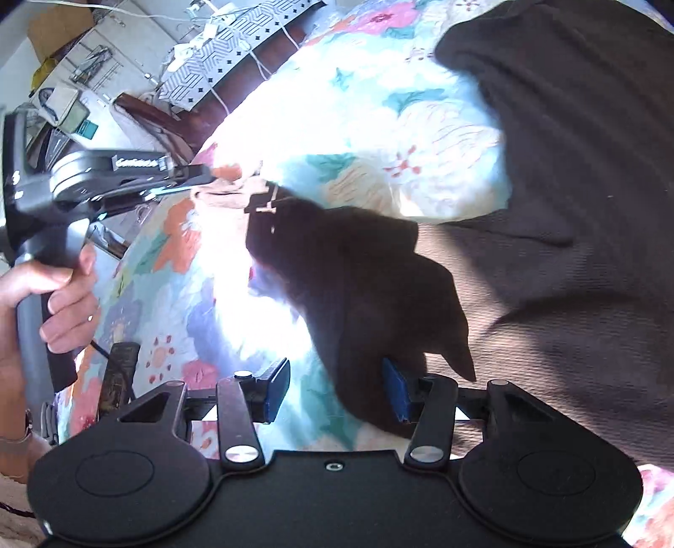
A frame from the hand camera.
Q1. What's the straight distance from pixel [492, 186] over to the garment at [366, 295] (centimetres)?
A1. 10.2

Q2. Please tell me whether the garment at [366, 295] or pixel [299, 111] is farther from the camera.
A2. pixel [299, 111]

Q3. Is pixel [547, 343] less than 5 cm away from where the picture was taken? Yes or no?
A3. no

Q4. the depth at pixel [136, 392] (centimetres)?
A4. 27.7

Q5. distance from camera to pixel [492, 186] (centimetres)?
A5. 16.4

